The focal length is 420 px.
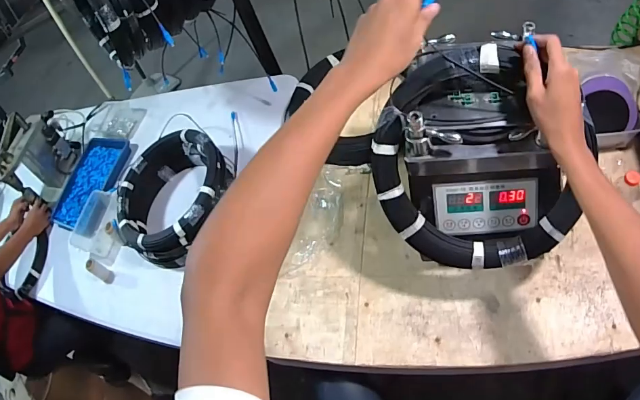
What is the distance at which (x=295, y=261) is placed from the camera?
0.785m

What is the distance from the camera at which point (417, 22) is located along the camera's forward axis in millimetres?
418

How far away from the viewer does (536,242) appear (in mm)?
523

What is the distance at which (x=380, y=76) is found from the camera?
39.8 centimetres

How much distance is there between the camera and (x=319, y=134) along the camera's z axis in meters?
0.371

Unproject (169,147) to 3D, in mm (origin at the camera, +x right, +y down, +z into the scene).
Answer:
(-377, -113, 973)

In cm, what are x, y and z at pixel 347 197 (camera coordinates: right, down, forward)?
(5.5, -0.6, 82.8)

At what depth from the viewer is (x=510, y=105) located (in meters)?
0.490

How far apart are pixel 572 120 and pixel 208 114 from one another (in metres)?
0.979

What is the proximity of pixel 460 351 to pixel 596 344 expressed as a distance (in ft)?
0.731

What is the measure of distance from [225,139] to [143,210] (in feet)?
0.952

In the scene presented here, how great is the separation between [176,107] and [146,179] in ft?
1.085

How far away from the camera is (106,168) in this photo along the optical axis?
47.47 inches

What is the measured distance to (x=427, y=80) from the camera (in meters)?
0.502

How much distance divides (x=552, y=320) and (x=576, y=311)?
0.145 feet

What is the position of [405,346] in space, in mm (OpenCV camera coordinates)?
(128, 242, 644)

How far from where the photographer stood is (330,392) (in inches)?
28.98
